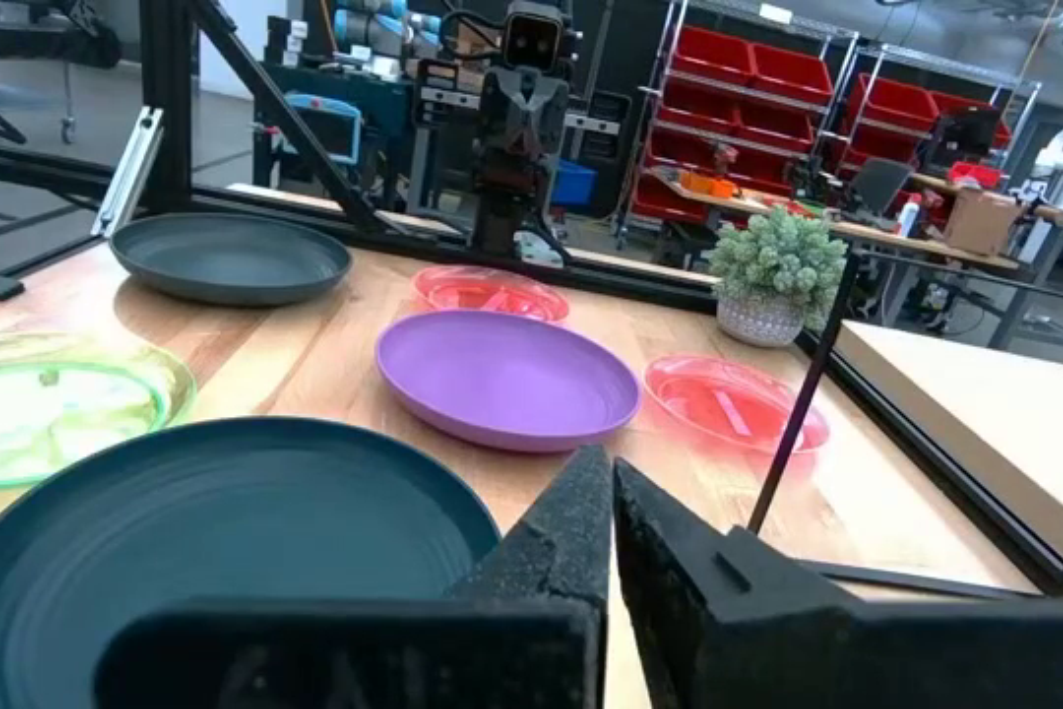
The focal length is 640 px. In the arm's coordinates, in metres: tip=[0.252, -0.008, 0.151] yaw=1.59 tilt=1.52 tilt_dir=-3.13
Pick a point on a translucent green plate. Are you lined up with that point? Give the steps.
Translucent green plate: pixel (20, 400)
Going straight down, the gripper lands: below the picture
Error right in the picture ≈ -0.274 m
Error up in the picture ≈ 0.221 m
Picture right, in the arm's axes = (cos(yaw), sin(yaw)) = (cos(1.59), sin(1.59)) = (-0.019, 1.000)
Picture up, in the arm's axes = (-sin(yaw), cos(yaw)) = (-1.000, -0.019)
Move = error right × picture right + error up × picture up = -0.274 × (-0.019, 1.000) + 0.221 × (-1.000, -0.019) = (-0.216, -0.278) m
Goal = tip + move = (0.252, -0.008) + (-0.216, -0.278) = (0.036, -0.286) m
Length of the move = √((-0.216)² + (-0.278)²) = 0.352 m
Lined up (within 0.02 m)? 0.352 ≥ 0.02, so no
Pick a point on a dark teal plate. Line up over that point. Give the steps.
Dark teal plate: pixel (262, 509)
Going straight down, the gripper lands: below the picture
Error right in the picture ≈ -0.113 m
Error up in the picture ≈ 0.154 m
Picture right, in the arm's axes = (cos(yaw), sin(yaw)) = (cos(1.59), sin(1.59)) = (-0.019, 1.000)
Picture up, in the arm's axes = (-sin(yaw), cos(yaw)) = (-1.000, -0.019)
Move = error right × picture right + error up × picture up = -0.113 × (-0.019, 1.000) + 0.154 × (-1.000, -0.019) = (-0.152, -0.116) m
Goal = tip + move = (0.252, -0.008) + (-0.152, -0.116) = (0.100, -0.124) m
Length of the move = √((-0.152)² + (-0.116)²) = 0.191 m
Already lined up (within 0.02 m)? 0.191 ≥ 0.02, so no
